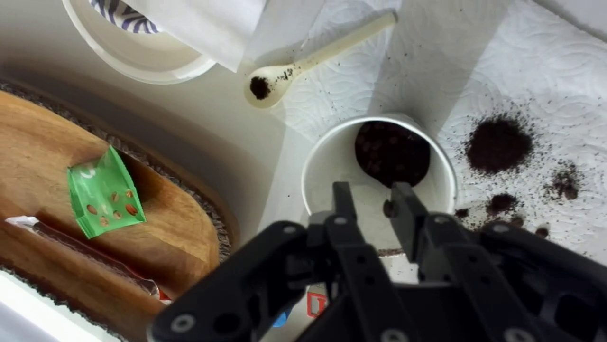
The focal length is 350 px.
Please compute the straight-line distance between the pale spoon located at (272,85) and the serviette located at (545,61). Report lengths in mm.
213 millimeters

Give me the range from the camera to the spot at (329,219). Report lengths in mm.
130 millimeters

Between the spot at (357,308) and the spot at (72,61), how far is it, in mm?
440 millimeters

